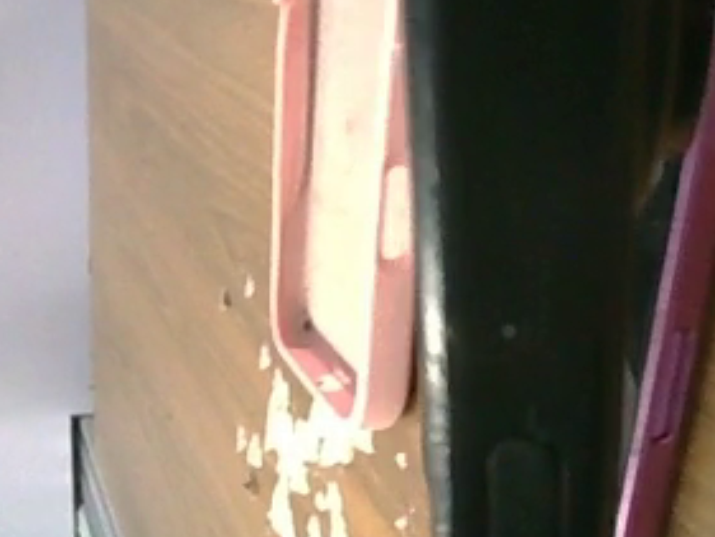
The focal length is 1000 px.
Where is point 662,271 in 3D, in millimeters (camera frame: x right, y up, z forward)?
(41, 0, 130)

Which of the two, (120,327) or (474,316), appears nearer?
(474,316)

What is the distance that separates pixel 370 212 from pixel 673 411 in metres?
0.115

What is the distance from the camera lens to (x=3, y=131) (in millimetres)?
731

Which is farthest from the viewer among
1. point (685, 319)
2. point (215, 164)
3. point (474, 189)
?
point (215, 164)

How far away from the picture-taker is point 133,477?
0.596m

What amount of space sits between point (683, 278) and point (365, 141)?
12.2cm

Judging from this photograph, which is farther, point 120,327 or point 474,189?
point 120,327

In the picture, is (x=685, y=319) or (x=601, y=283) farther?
(x=685, y=319)

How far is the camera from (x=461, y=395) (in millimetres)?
49

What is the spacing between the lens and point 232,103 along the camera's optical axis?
361mm

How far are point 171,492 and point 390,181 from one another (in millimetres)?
324

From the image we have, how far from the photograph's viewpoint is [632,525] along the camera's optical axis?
0.139 meters

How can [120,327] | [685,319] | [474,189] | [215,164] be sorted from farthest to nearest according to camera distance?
[120,327], [215,164], [685,319], [474,189]

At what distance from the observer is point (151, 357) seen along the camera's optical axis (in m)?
0.524

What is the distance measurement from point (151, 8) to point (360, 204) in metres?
0.271

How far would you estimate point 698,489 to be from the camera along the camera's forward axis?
0.443ft

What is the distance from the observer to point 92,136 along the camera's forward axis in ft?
2.180

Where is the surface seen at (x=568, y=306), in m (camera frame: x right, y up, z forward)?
(0.010, -0.002, 0.046)

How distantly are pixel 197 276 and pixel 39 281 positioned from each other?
0.386m

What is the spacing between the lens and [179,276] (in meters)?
0.451

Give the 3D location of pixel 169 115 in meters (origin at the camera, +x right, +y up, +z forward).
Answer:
(-0.078, 0.063, 0.457)

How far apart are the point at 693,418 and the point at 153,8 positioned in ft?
1.289
